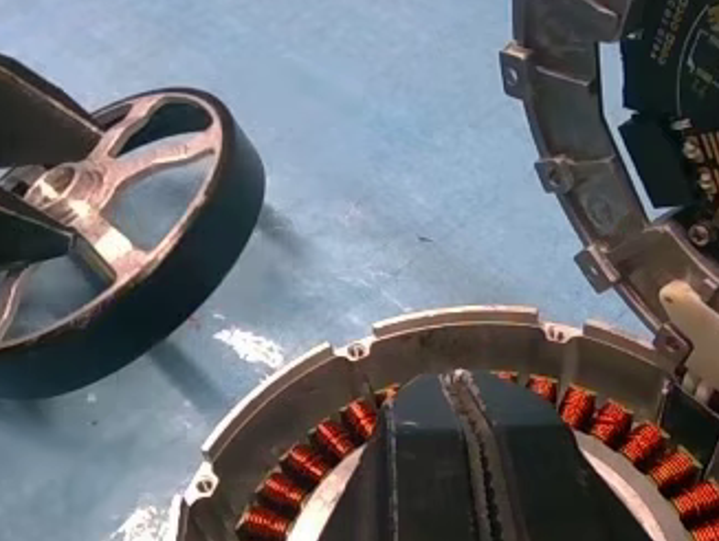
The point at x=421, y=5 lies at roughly 28.3 centimetres from the camera.
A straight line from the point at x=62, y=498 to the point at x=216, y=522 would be 5.4 centimetres long.
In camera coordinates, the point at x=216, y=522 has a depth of 13.5 centimetres.
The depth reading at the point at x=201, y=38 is 28.9 centimetres.
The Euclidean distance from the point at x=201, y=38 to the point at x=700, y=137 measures 20.6 centimetres.
